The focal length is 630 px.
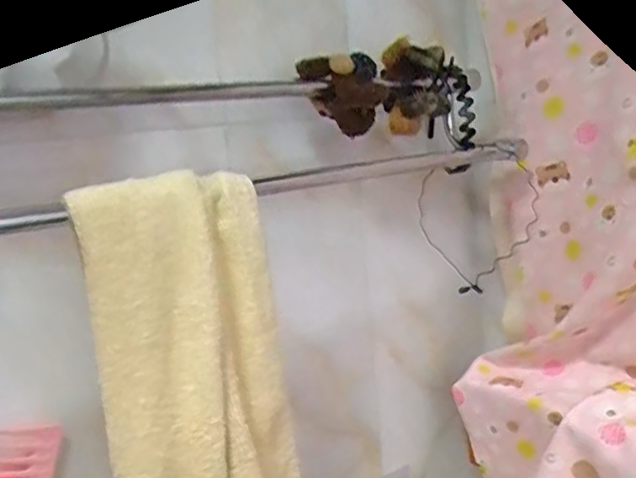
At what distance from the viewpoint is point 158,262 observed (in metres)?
0.388

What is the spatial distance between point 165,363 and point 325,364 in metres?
0.320

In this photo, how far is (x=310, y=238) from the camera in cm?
60.5

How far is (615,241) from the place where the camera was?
1.887 ft

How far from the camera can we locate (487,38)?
0.674 meters

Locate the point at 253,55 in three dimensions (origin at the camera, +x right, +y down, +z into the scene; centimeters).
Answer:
(-6.3, -18.0, 61.9)

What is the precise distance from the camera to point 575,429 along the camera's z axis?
1.932 feet

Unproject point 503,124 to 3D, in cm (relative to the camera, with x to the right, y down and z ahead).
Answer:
(20.6, -12.7, 70.5)

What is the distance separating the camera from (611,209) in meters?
0.587

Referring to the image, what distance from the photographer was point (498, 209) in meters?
0.703

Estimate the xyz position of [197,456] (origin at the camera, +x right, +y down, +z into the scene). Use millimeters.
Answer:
(-76, 137, 399)

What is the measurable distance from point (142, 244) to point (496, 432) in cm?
45.9

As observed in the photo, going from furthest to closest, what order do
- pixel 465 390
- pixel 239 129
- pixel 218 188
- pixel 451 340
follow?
pixel 451 340, pixel 465 390, pixel 239 129, pixel 218 188

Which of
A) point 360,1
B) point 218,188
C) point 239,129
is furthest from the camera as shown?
point 360,1

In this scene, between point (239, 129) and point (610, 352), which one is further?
point (610, 352)

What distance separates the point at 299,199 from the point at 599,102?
302 mm

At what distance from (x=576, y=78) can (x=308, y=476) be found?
493mm

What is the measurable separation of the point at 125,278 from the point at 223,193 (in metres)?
0.083

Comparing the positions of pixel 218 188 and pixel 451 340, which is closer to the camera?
pixel 218 188

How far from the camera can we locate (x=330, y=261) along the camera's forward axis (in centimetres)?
64.4

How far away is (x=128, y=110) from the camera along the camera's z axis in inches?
19.60

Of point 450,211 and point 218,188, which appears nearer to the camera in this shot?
point 218,188

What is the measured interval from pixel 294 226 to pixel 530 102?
279 mm
